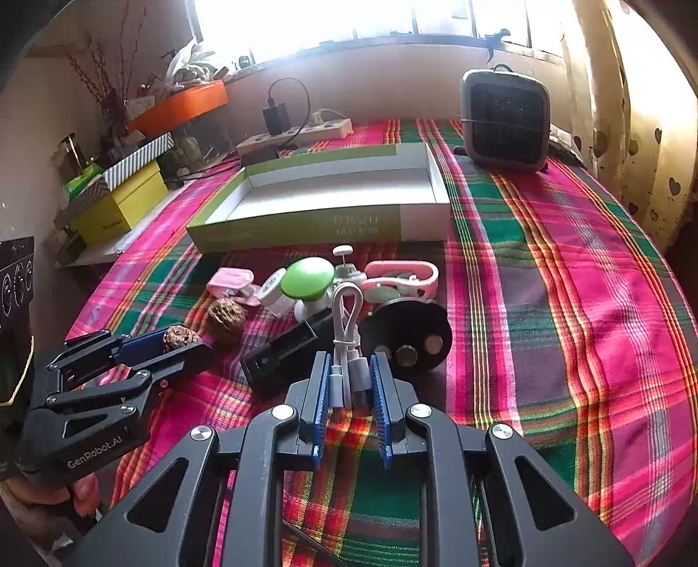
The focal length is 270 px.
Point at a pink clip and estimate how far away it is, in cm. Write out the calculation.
Position in the image: (422, 284)
Endpoints: (363, 281), (437, 281)
Apparent span = 437 − 363 = 74 px
True span ≈ 4.5 cm
Depth = focal length × true span / apparent span = 270 × 4.5 / 74 = 16.4 cm
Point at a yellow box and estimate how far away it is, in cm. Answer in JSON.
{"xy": [124, 207], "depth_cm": 36.8}
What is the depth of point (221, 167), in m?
0.498
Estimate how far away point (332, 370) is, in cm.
11.2
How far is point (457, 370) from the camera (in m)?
0.131
